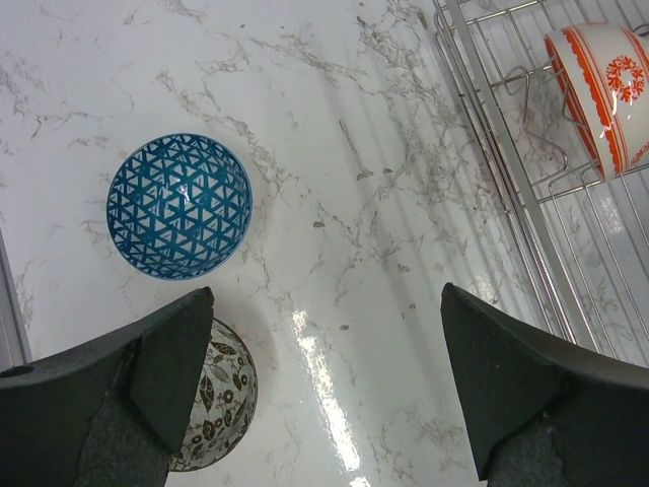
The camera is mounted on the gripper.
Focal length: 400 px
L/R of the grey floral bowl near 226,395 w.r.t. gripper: left
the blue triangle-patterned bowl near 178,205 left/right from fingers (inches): left by 5.3
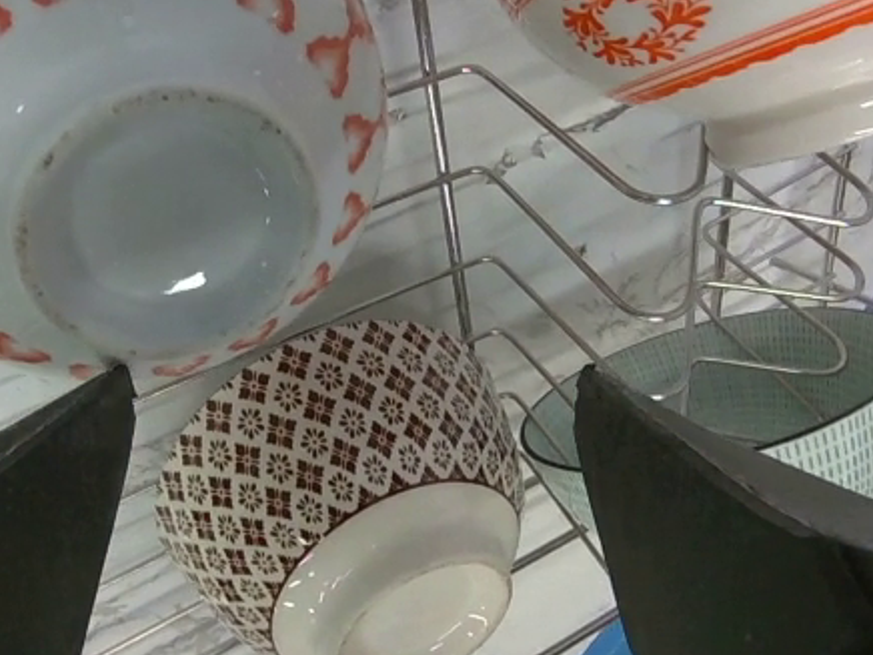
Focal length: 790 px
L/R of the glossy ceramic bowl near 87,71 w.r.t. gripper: left
